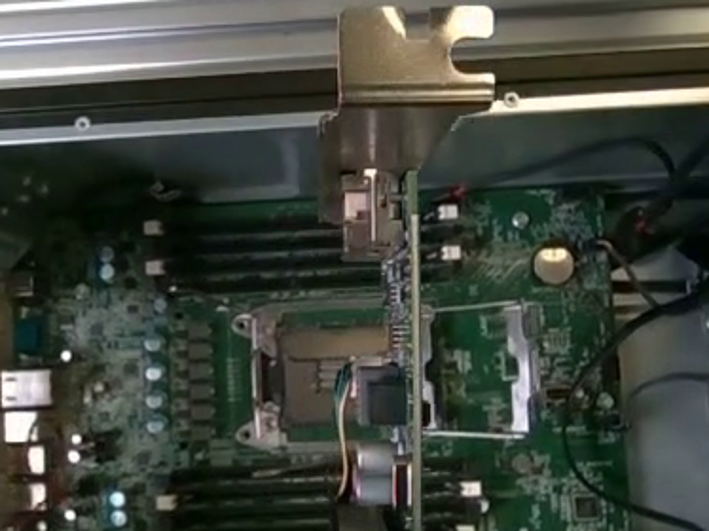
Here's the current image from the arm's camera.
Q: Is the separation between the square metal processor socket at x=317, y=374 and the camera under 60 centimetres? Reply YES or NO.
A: YES.
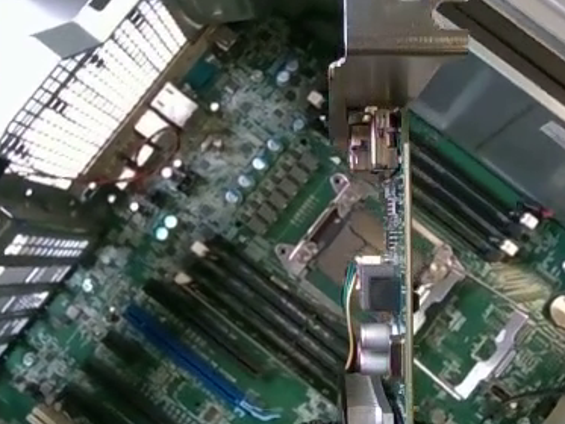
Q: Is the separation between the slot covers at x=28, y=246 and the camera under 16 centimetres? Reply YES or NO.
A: NO.
